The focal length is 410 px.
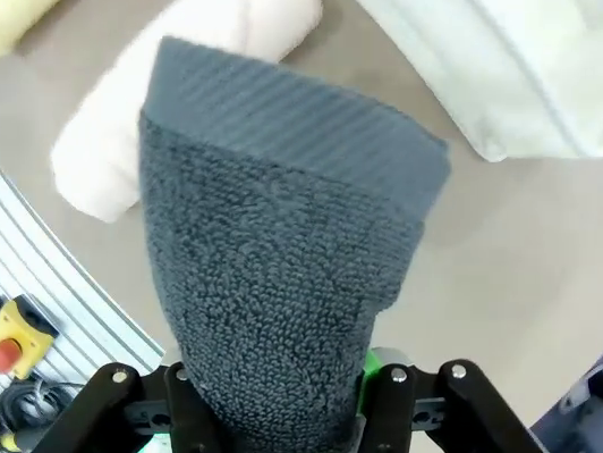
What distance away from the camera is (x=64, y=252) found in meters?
0.455

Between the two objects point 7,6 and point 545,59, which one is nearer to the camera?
point 7,6

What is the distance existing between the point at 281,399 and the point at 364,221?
0.049 m

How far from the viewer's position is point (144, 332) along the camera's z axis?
12.89 inches

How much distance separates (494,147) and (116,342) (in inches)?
19.05

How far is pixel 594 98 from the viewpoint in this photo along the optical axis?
23.1cm

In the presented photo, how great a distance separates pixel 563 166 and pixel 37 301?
63.2 cm

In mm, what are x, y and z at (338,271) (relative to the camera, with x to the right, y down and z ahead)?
(8, 10, 92)

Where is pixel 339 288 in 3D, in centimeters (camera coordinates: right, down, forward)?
(0.9, 1.4, 9.4)

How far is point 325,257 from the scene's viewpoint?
9.0 centimetres

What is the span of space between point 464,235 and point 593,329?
22.7 cm

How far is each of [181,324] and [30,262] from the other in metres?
0.479

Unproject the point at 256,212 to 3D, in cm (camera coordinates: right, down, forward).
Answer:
(-0.9, -0.3, 8.5)

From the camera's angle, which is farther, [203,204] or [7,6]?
[7,6]

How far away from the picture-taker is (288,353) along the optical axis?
9.5cm

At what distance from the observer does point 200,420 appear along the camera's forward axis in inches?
3.65

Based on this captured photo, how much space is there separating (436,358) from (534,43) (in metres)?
0.303

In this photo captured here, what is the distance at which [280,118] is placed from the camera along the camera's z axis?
8.2 cm

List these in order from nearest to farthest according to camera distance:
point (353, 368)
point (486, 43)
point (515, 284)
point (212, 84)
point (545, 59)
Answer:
point (212, 84)
point (353, 368)
point (486, 43)
point (545, 59)
point (515, 284)

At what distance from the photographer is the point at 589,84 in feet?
0.810

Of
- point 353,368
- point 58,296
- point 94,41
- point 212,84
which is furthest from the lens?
point 58,296

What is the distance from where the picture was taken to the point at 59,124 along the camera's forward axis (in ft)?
0.949

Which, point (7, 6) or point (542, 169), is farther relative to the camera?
point (542, 169)
